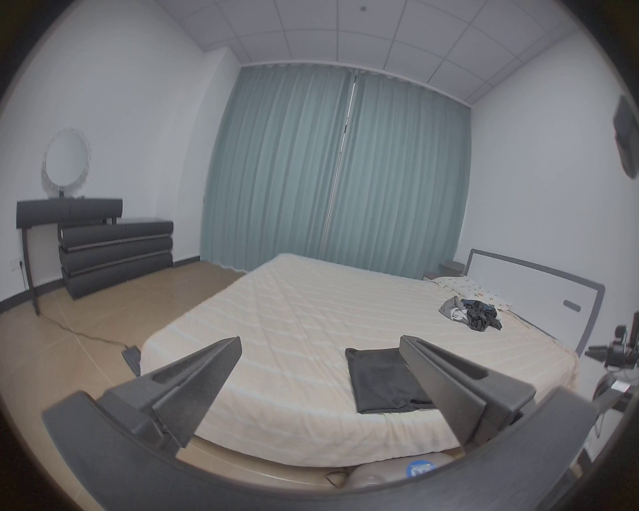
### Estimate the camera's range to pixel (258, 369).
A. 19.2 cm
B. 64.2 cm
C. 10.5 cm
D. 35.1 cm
D. 35.1 cm

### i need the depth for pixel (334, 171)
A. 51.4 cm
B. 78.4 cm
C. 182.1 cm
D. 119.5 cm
C. 182.1 cm

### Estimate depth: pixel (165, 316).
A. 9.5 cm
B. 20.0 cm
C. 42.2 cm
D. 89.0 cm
D. 89.0 cm

